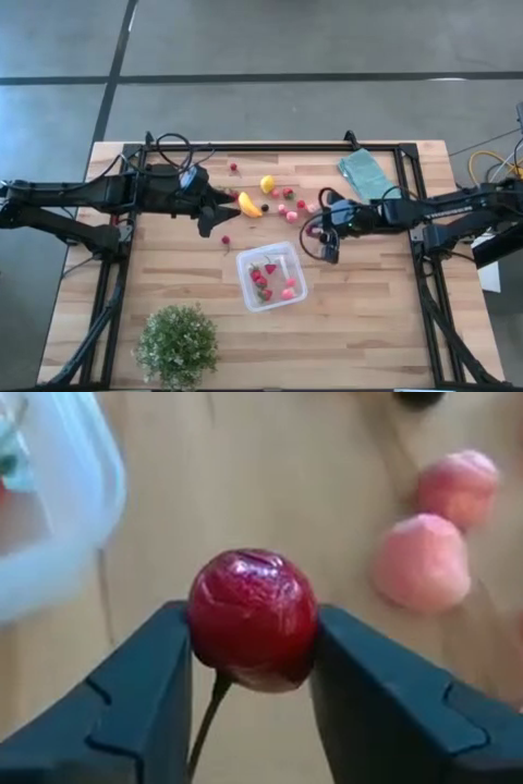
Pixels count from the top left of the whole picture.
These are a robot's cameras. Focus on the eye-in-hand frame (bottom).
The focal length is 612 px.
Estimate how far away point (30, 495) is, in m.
0.238
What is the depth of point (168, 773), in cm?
7.4
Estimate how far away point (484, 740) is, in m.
0.061
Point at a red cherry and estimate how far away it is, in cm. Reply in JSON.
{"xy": [253, 618], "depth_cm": 8.9}
